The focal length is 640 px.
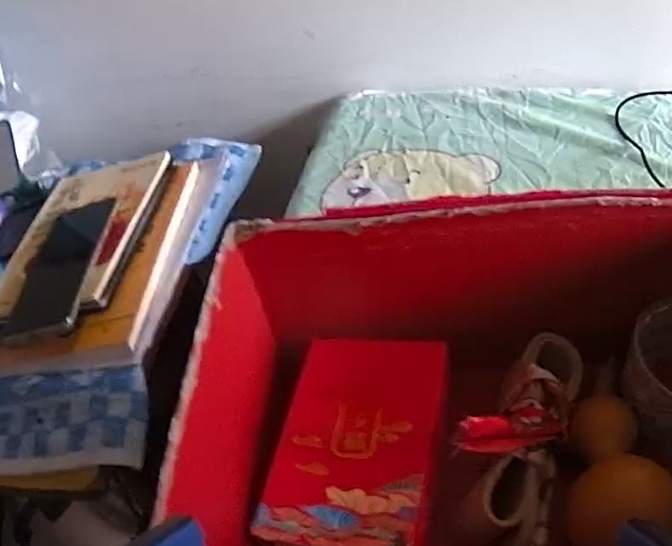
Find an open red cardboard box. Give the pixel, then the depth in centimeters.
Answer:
(241, 347), 33.0 centimeters

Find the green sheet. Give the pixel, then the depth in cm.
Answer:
(565, 142), 57.9 cm

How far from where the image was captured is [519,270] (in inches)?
13.23

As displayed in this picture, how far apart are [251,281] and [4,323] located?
1.012ft

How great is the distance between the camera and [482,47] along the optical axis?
65.5 cm

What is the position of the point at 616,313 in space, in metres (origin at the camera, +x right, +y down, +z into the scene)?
(0.166, 0.021, 0.351)

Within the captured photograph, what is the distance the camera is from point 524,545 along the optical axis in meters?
0.28

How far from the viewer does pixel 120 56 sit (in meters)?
0.73

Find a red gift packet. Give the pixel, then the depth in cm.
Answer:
(352, 450), 32.0 cm

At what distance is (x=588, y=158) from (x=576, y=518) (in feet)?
1.26

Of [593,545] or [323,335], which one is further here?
[323,335]

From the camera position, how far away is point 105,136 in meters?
0.82

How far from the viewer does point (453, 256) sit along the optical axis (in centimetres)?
33.4

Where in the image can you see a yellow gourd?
(621, 475)

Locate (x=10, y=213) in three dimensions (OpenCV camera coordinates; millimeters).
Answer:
(-404, -85, 713)

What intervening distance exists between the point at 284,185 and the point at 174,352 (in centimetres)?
36.7

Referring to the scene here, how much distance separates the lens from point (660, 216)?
0.30 meters

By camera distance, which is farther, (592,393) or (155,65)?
(155,65)

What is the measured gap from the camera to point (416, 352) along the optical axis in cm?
35.8

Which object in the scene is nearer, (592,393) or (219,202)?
(592,393)

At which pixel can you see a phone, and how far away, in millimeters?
(62, 270), 527 millimeters

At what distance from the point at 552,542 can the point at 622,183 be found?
34.7cm
